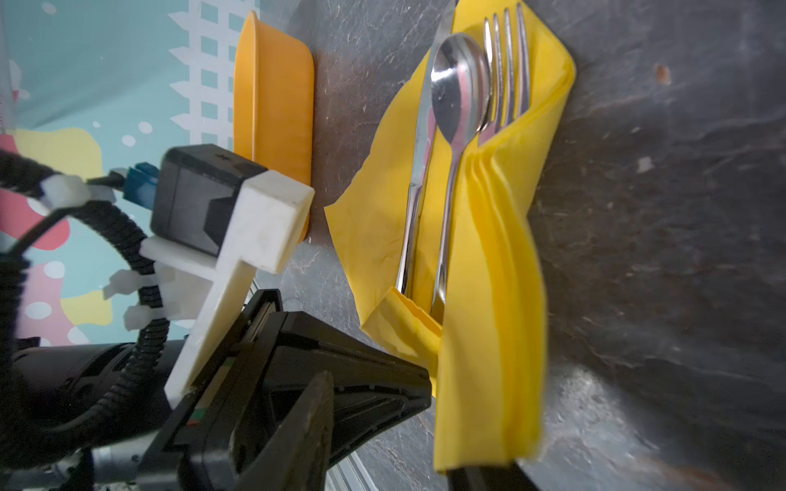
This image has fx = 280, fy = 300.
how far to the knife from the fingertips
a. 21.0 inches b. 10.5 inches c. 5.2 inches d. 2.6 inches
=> c. 5.2 inches
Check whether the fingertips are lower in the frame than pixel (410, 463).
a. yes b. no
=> b. no
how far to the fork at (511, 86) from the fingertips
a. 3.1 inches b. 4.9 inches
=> b. 4.9 inches
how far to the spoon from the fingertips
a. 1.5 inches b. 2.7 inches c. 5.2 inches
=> c. 5.2 inches
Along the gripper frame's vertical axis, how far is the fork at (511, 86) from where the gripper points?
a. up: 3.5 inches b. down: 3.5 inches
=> a. up: 3.5 inches
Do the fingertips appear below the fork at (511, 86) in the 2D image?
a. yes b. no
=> a. yes
